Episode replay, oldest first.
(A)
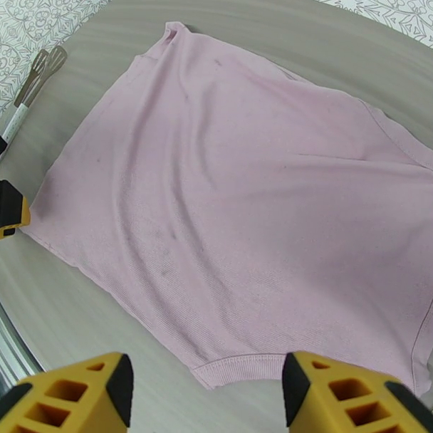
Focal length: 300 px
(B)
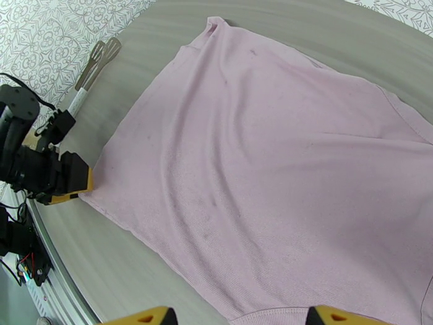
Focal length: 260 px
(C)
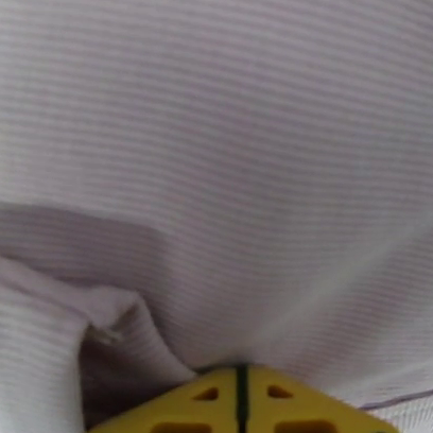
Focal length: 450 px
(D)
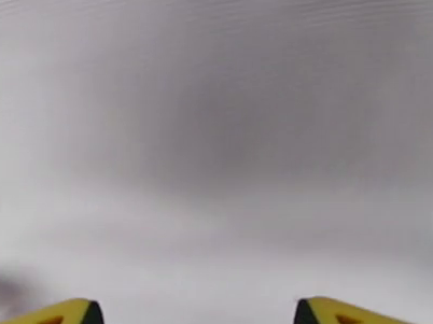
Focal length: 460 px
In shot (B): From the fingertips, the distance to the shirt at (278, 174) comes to 22.0 cm.
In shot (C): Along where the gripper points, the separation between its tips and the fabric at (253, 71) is 0.7 cm.
